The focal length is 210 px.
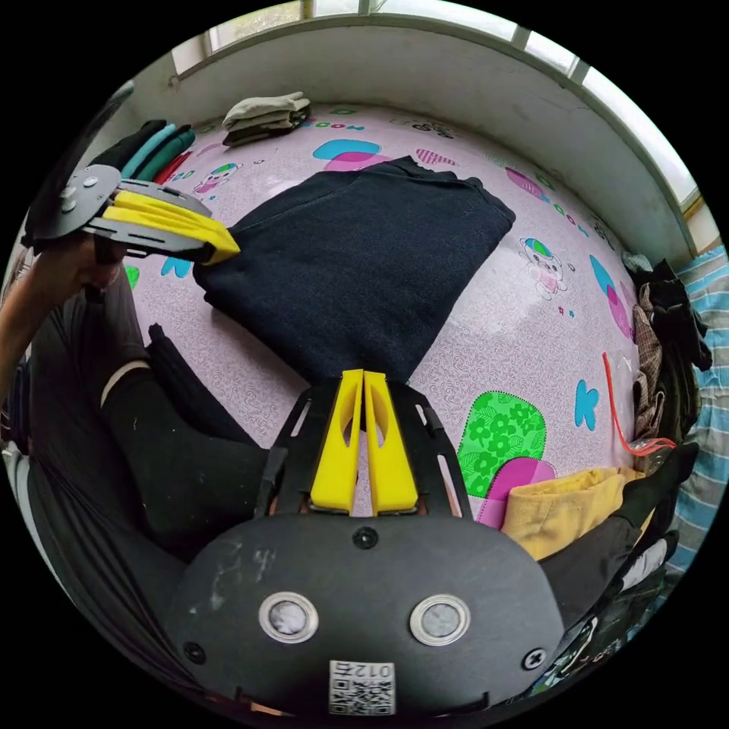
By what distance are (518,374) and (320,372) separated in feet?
0.873

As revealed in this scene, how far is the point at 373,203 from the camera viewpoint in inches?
9.91

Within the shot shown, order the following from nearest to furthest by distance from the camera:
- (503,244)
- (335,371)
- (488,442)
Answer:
(335,371), (488,442), (503,244)

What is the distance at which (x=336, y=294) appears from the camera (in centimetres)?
20.5

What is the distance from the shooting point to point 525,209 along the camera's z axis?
33.6cm

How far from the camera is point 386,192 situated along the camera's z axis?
259 mm

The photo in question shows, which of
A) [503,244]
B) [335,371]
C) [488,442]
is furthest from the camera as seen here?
[503,244]

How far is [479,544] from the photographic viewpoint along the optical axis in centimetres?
4.1

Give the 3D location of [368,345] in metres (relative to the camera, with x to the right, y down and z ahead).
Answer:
(0.004, -0.026, 0.200)

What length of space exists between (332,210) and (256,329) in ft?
0.637

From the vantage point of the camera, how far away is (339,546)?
0.042m

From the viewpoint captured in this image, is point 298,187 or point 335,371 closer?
point 335,371

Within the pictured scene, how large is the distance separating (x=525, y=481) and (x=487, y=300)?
0.271 meters

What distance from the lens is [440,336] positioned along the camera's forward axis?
259mm

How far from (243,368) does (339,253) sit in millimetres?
181

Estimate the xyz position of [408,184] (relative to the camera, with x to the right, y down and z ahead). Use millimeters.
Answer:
(74, -310, 266)

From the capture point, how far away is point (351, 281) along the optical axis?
209mm

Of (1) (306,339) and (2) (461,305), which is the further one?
(2) (461,305)

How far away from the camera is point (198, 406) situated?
0.208m

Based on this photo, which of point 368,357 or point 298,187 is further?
point 298,187

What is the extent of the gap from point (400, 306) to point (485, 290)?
0.564ft

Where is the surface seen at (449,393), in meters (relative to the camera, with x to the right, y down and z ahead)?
(0.105, 0.026, 0.247)

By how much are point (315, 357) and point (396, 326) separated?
0.280 feet
